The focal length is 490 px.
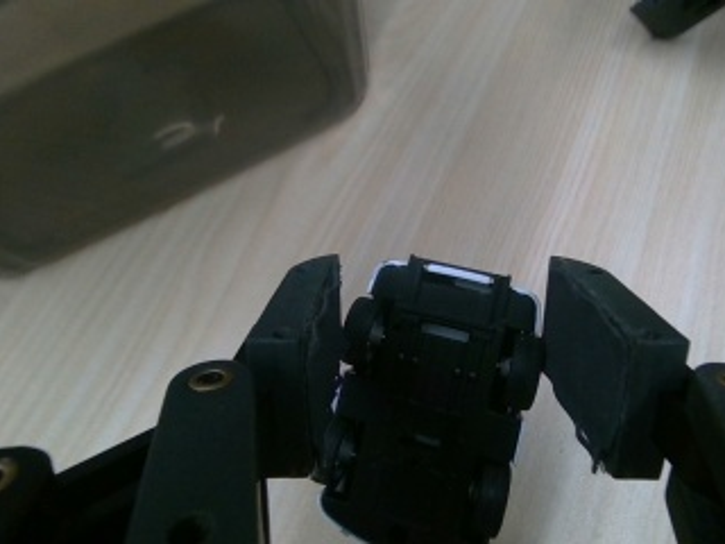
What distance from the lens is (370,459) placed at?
9.7 cm

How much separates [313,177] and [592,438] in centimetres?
16.4

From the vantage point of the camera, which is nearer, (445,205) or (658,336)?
(658,336)

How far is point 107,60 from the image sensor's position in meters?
0.275

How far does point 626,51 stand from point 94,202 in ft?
0.827

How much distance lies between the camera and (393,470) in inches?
3.76

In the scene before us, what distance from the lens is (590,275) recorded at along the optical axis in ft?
0.296

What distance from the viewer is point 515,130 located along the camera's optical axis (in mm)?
208

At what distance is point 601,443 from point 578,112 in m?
0.170

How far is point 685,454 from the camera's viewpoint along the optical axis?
6.5cm

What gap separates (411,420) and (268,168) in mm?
156

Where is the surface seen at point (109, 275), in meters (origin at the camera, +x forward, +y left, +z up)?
(0.216, 0.106, -0.001)

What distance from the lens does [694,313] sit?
0.530 feet

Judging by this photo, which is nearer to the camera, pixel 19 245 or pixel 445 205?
pixel 445 205

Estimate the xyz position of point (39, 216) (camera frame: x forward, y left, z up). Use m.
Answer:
(0.236, 0.146, 0.025)

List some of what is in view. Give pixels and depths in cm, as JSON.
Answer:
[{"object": "toy car", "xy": [429, 384], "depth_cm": 9.6}]

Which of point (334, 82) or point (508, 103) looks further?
point (334, 82)

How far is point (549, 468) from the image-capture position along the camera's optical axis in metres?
0.152
